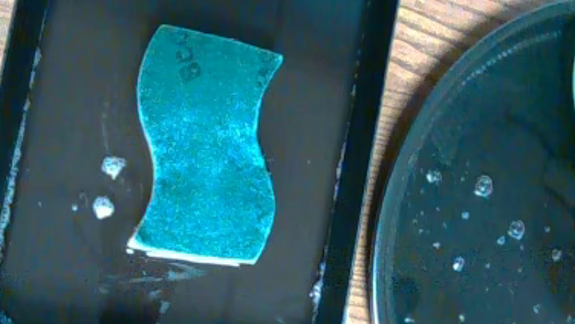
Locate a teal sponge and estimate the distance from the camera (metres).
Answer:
(205, 145), 0.278 metres

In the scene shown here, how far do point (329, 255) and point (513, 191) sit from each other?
0.443 feet

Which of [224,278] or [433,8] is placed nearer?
[224,278]

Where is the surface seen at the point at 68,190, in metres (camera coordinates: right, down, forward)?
(-0.117, 0.015, 0.261)

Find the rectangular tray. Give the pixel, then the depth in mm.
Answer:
(29,132), 257 mm

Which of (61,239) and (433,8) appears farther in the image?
(433,8)

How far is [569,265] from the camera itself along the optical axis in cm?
34.1

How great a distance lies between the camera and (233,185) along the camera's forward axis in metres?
0.281

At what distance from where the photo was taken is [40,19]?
0.837ft

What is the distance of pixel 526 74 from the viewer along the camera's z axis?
1.100 feet

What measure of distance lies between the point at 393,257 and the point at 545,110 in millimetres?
147

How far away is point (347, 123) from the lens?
0.994 ft

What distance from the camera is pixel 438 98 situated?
0.996ft

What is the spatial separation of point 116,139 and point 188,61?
0.192 ft

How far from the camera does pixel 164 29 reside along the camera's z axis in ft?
0.904

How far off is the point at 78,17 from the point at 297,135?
0.448 ft

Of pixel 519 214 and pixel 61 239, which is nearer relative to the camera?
pixel 61 239

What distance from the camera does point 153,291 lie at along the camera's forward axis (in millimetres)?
271

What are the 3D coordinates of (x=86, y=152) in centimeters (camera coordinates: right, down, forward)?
(-10.8, -0.5, 26.5)
